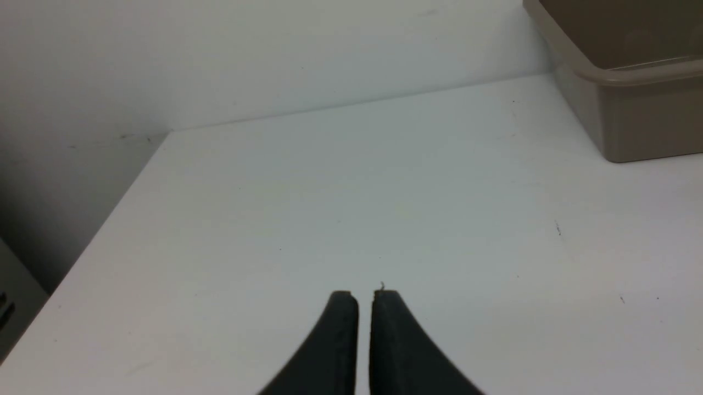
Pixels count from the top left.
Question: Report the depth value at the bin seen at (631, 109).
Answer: 35.1 cm

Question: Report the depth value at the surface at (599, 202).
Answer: 36.9 cm

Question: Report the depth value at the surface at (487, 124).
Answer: 48.3 cm

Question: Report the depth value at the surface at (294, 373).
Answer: 7.9 cm

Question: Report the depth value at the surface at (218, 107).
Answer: 58.2 cm

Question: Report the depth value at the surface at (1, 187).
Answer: 65.9 cm

